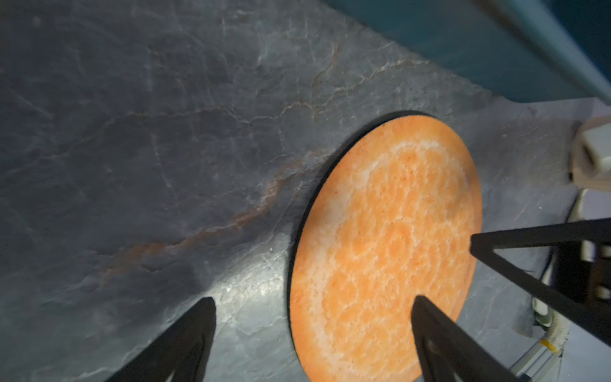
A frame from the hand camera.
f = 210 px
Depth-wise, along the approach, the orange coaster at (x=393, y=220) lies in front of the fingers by 6.8 cm.
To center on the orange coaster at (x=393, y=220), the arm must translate right.
